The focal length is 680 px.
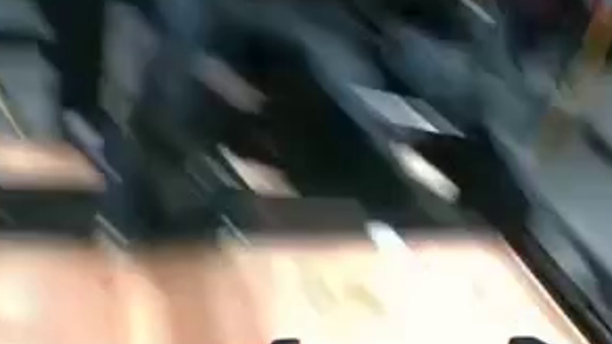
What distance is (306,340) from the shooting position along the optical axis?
0.54 metres

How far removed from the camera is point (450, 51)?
35.4cm

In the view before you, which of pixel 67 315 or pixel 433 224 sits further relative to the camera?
pixel 433 224

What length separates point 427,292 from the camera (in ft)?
2.03

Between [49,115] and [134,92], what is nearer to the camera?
[134,92]

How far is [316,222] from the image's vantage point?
26.59 inches

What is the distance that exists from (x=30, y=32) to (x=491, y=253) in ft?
2.02

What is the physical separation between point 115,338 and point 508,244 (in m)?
0.43

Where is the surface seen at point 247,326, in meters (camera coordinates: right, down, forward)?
(-0.046, 0.124, 0.538)

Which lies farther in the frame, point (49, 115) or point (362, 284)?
point (49, 115)

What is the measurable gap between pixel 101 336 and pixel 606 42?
237.8 cm

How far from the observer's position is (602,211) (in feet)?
8.98

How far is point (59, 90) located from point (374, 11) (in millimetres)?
688

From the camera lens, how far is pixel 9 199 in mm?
595

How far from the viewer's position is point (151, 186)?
0.59m

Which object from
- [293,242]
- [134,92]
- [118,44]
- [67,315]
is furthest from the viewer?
[118,44]

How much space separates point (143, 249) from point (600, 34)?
2.25m

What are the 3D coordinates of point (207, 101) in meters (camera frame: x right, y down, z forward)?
(-0.078, -0.056, 0.562)

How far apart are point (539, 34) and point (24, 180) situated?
209.0cm

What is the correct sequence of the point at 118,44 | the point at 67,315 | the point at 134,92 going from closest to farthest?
the point at 67,315, the point at 134,92, the point at 118,44

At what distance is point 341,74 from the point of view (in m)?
0.33

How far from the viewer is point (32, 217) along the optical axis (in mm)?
585

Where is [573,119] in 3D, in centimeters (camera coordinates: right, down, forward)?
(143.4, -27.9, 358.5)
